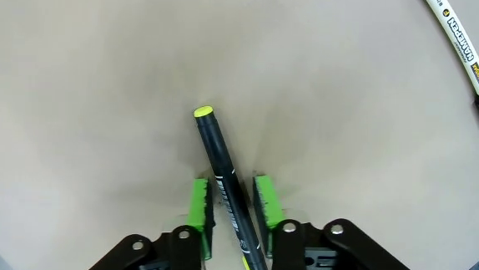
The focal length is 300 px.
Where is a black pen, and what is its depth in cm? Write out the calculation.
Location: (223, 169)
Edges: (224, 203), (244, 196)
Size in the image = √((244 − 224)² + (203 − 196)²) = 21 px
Physical size ≈ 1.1 cm
Distance from the camera = focal length × physical size / size in the image = 300 × 1.1 / 21 = 15.7 cm
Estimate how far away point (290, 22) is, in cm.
13.3
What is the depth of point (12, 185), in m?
0.17
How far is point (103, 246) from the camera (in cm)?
18.1
